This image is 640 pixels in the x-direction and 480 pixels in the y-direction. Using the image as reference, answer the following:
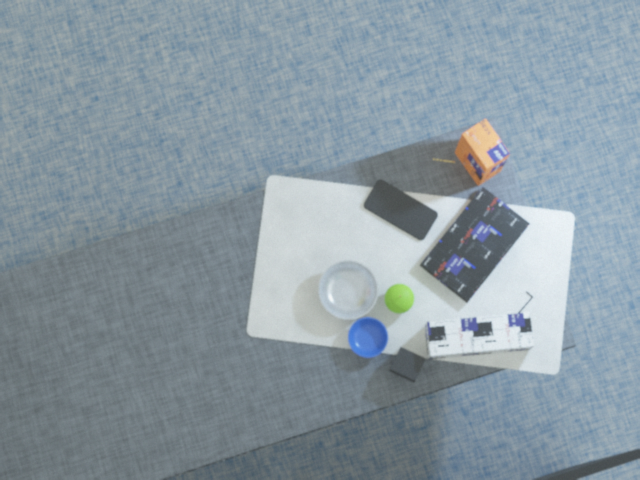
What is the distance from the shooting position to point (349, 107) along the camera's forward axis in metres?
4.238

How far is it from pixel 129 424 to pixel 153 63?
114.8 centimetres

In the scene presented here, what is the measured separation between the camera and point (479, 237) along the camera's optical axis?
3.536 m

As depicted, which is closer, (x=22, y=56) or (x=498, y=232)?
(x=498, y=232)

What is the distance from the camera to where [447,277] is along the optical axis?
3.520 m

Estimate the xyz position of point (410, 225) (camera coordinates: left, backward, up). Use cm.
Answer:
(-19.6, -355.5, 3.1)

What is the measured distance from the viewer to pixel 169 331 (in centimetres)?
352.1

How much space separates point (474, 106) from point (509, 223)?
76.4cm

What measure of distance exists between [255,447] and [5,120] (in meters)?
1.254

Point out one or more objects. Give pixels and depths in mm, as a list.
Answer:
- box (479, 335): 3451 mm
- block (407, 364): 3466 mm

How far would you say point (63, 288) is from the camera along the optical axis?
353.6cm

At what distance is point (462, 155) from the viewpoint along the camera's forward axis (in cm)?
354.2

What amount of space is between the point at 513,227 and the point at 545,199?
681mm

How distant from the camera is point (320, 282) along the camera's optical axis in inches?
137.99

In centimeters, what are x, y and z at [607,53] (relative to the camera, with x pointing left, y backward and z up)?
(-74.9, -426.9, 48.6)

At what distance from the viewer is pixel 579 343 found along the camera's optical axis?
13.559ft

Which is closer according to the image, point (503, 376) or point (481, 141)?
point (481, 141)

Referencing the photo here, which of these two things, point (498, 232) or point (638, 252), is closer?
point (498, 232)
